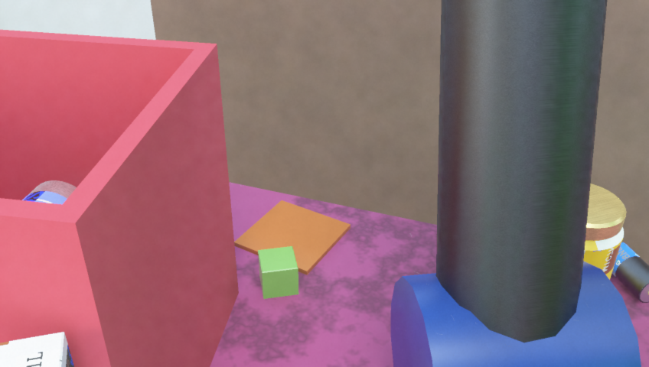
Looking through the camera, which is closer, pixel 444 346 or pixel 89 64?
pixel 444 346

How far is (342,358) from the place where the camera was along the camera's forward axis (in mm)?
500

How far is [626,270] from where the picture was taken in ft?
1.823

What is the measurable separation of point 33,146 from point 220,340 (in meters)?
0.202

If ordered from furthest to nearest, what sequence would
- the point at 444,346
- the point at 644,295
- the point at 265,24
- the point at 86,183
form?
the point at 265,24 → the point at 644,295 → the point at 444,346 → the point at 86,183

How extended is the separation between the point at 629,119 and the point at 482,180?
0.578 metres

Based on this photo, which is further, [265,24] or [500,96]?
[265,24]

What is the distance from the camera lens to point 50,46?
1.463 ft

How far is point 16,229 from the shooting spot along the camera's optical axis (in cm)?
28.1

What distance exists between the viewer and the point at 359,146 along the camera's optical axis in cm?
96.3

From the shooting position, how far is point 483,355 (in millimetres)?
333

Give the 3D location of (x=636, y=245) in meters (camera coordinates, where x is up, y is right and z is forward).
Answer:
(-0.083, 0.420, 0.897)

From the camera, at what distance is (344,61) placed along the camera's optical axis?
900 millimetres

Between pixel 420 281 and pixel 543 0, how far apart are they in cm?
16.2

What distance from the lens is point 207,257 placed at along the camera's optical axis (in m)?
0.462

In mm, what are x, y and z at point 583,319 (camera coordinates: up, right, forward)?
(-71, 135, 346)

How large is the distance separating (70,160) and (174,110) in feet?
0.537
